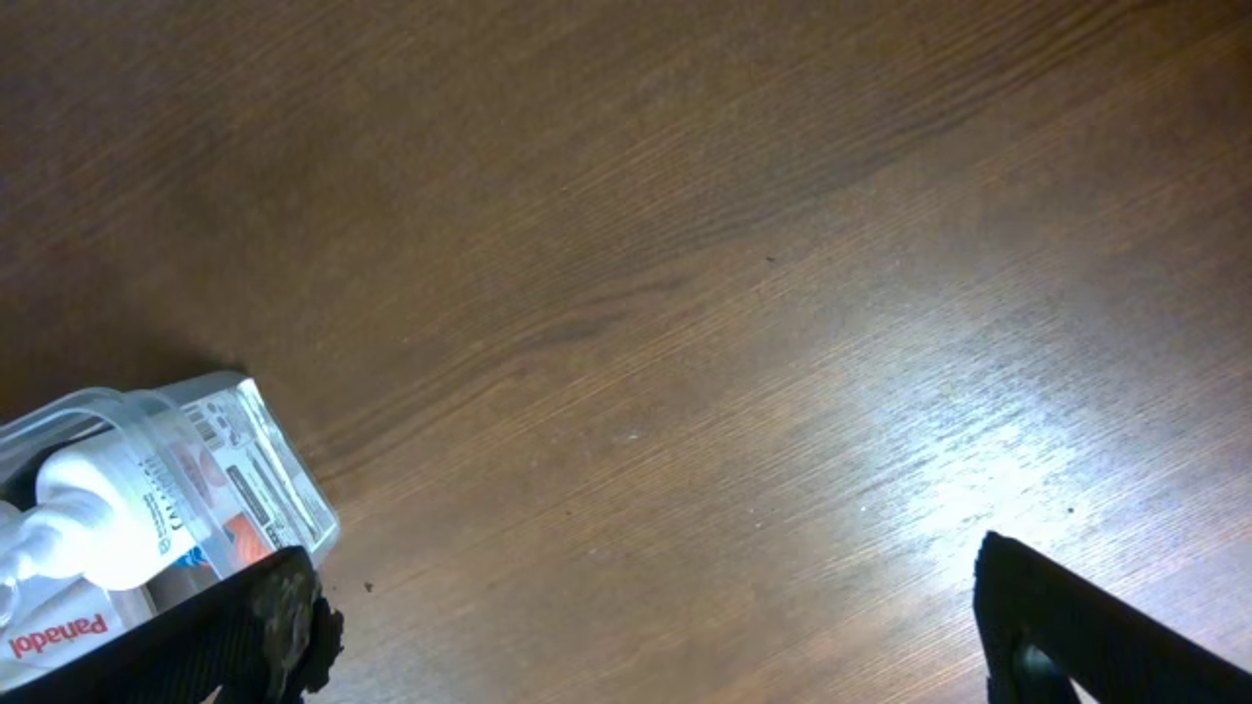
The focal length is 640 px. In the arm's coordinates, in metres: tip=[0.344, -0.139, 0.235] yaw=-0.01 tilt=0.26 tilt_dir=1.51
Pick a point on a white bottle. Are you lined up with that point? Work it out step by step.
White bottle: pixel (102, 530)
Spot straight below the gripper: (616, 340)
Gap right in the picture ≈ -0.199 m
Gap up in the picture ≈ -0.061 m
Picture right, in the arm's axes = (cos(yaw), sin(yaw)) = (cos(-0.01), sin(-0.01)) = (1.000, -0.010)
Picture up, in the arm's axes = (-sin(yaw), cos(yaw)) = (0.010, 1.000)
Move = gap right × picture right + gap up × picture up = -0.199 × (1.000, -0.010) + (-0.061) × (0.010, 1.000) = (-0.200, -0.059) m
New position = tip + move = (0.344, -0.139) + (-0.200, -0.059) = (0.144, -0.198) m
Length of the move = √((-0.200)² + (-0.059)²) = 0.209 m
Lined up (within 0.02 m)? 0.209 ≥ 0.02, so no
